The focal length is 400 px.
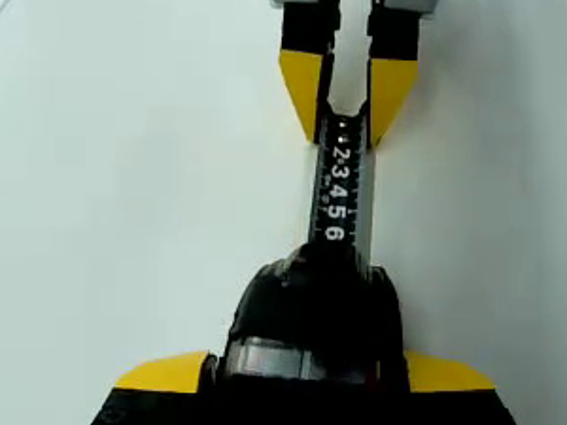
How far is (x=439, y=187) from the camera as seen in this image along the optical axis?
0.192 metres

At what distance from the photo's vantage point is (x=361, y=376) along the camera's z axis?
8.3 centimetres

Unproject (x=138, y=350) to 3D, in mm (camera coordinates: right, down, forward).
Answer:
(-70, 68, 177)

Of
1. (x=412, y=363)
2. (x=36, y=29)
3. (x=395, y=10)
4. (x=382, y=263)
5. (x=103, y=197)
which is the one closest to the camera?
(x=412, y=363)

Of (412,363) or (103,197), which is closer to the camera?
(412,363)

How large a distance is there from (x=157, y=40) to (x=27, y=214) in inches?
6.00

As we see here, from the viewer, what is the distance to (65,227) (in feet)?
0.685

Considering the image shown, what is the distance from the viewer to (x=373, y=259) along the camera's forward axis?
0.600 ft

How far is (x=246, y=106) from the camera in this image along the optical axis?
22.6 centimetres

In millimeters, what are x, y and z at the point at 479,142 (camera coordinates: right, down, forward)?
(107, -37, 198)

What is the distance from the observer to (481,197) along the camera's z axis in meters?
0.187

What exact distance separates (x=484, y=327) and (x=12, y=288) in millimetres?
257

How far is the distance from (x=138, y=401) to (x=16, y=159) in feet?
0.762

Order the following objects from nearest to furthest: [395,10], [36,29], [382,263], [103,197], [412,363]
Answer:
[412,363] < [395,10] < [382,263] < [103,197] < [36,29]

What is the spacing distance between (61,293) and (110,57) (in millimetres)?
173

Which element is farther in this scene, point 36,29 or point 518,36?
point 36,29

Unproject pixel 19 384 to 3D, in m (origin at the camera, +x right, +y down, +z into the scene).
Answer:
(-0.148, 0.099, 0.173)

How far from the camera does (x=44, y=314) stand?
18.9 cm

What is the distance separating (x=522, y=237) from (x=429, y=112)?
87mm

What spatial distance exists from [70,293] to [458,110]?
239 millimetres

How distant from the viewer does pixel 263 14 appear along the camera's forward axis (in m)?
0.258

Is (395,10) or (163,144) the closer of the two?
(395,10)

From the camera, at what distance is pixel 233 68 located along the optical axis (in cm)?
23.9
